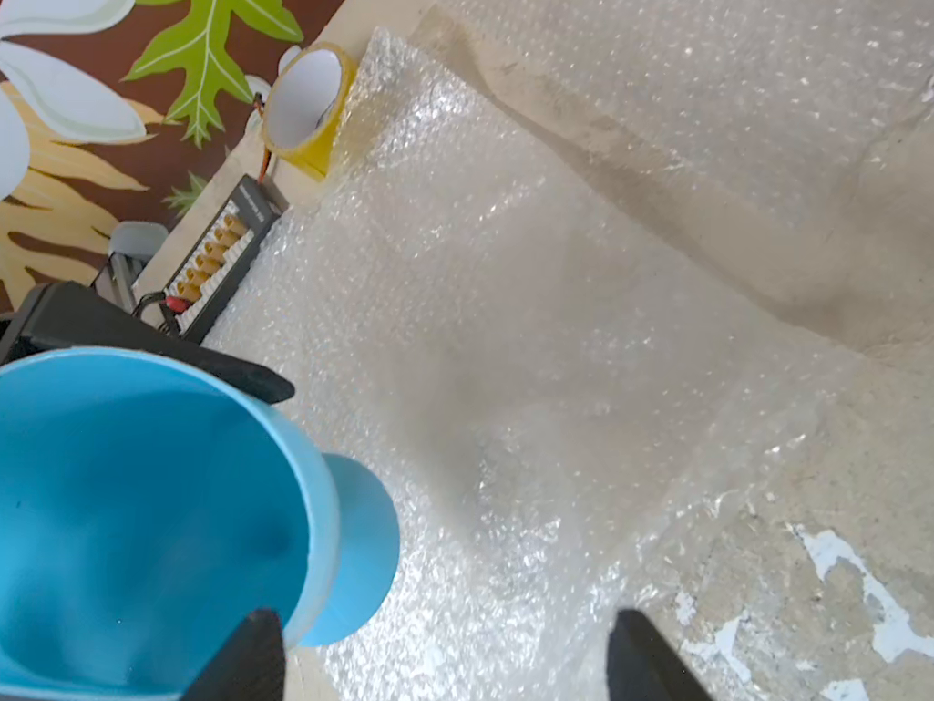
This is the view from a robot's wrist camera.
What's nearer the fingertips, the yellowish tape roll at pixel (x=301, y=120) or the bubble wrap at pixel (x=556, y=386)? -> The bubble wrap
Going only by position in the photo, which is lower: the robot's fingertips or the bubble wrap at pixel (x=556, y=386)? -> The robot's fingertips
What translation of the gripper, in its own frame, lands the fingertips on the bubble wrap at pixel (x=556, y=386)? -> Right 6.2 cm, then down 10.4 cm, then forward 21.8 cm
